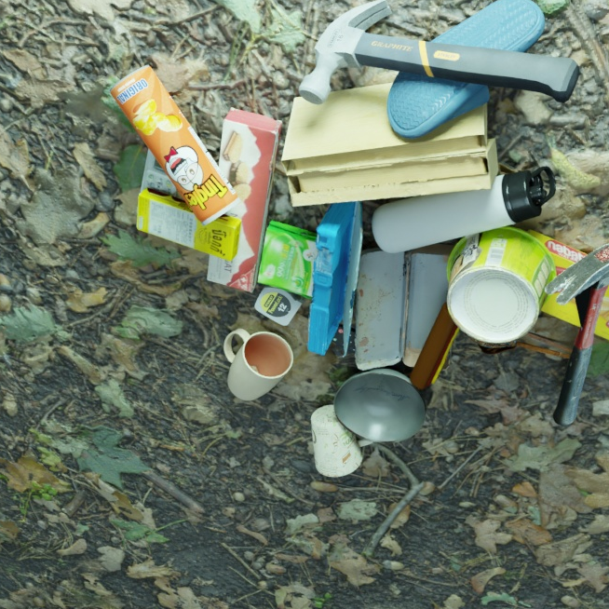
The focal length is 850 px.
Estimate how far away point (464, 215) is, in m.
1.09
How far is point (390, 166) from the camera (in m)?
0.99
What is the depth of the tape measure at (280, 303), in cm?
130.8
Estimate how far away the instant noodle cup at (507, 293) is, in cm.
112.5
